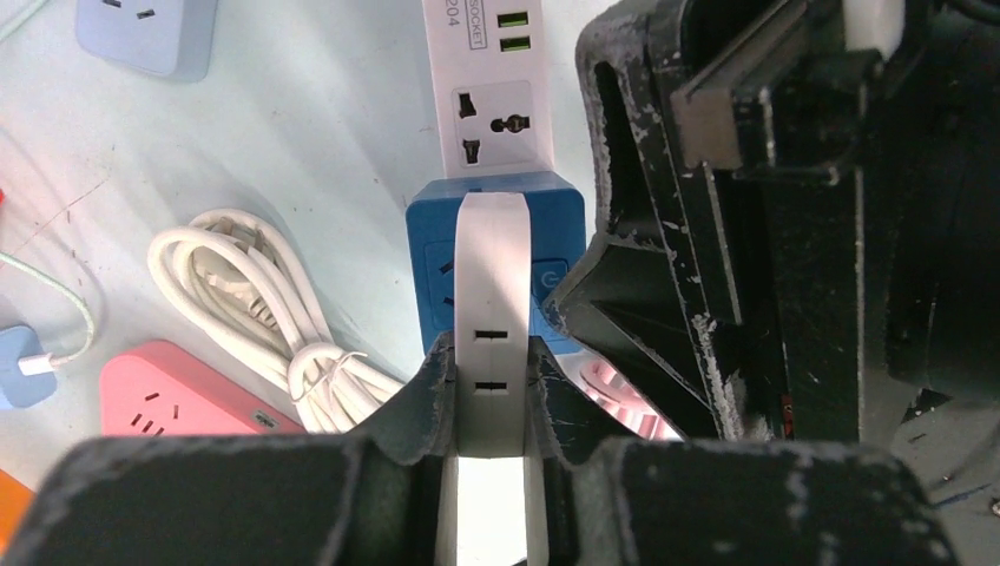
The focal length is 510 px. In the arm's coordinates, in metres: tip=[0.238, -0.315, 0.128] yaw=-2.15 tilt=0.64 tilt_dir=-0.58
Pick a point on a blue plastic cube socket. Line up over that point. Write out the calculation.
Blue plastic cube socket: pixel (553, 199)
Going straight down, the gripper lands at: (498, 348)
Error right in the image ~ 0.019 m
Error up in the image ~ 0.041 m
Image right, in the arm's axes = (cos(yaw), sin(yaw)) = (cos(-2.15), sin(-2.15)) = (-0.547, -0.837)
Image up, in the arm's axes = (-sin(yaw), cos(yaw)) = (0.837, -0.547)
Move = error right * image right + error up * image up = 0.019 * (-0.547, -0.837) + 0.041 * (0.837, -0.547) = (0.024, -0.038) m
Goal = tip + move = (0.238, -0.315) + (0.024, -0.038) = (0.262, -0.353) m
Distance to move = sqrt(0.024**2 + (-0.038)**2) = 0.045 m
Already lined up (within 0.02 m)? 0.045 >= 0.02, so no
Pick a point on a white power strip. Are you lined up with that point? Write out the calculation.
White power strip: pixel (484, 32)
Going straight down, the gripper lands at: (498, 348)
Error right in the image ~ -0.006 m
Error up in the image ~ 0.106 m
Image right, in the arm's axes = (cos(yaw), sin(yaw)) = (cos(-2.15), sin(-2.15)) = (-0.547, -0.837)
Image up, in the arm's axes = (-sin(yaw), cos(yaw)) = (0.837, -0.547)
Move = error right * image right + error up * image up = -0.006 * (-0.547, -0.837) + 0.106 * (0.837, -0.547) = (0.092, -0.053) m
Goal = tip + move = (0.238, -0.315) + (0.092, -0.053) = (0.330, -0.368) m
Distance to move = sqrt(0.092**2 + (-0.053)**2) = 0.106 m
Lined up (within 0.02 m)? 0.106 >= 0.02, so no
